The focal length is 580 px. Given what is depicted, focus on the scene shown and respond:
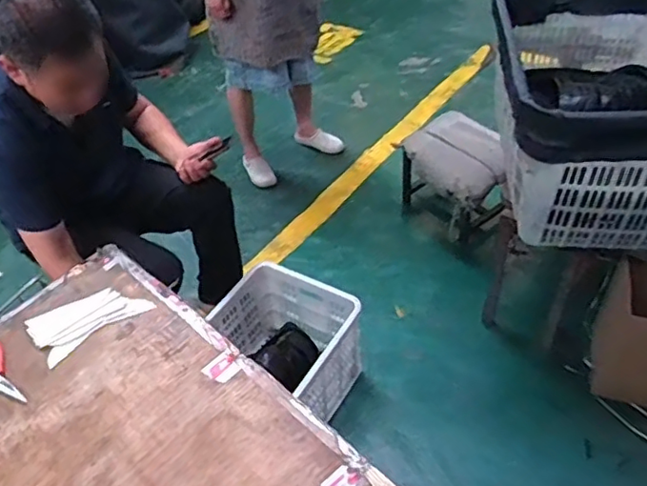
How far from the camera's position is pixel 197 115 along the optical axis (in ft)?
8.795

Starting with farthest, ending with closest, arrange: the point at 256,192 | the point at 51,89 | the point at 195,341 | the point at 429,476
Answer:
the point at 256,192 > the point at 429,476 > the point at 51,89 > the point at 195,341

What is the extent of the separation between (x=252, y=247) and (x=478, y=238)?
794 mm

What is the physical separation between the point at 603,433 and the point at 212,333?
111.9 cm

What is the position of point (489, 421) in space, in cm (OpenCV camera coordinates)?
(44.2, 47.9, 154.8)

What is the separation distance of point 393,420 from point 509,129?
0.797 meters

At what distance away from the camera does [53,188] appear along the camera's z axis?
1309 mm

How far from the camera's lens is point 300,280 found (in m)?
1.574

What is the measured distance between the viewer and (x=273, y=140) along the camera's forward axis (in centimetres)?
235.2

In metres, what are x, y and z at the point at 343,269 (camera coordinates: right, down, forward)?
(0.066, 0.091, 1.988)

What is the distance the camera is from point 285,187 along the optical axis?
91.80 inches

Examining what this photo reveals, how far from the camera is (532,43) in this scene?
5.717 feet

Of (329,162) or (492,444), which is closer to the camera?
(492,444)

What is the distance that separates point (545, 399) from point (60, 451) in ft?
4.127

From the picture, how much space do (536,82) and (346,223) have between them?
0.848 m

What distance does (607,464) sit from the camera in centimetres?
145.9

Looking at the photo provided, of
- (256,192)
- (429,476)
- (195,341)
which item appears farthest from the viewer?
(256,192)

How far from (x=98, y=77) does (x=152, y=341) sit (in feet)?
1.971

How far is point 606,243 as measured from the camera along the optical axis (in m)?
1.340

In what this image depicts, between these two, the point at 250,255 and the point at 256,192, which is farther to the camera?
the point at 256,192

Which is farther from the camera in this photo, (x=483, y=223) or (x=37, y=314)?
(x=483, y=223)

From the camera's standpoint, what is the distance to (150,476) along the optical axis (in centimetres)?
79.7

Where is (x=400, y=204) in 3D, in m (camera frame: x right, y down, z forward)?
(0.280, -0.140, 2.132)
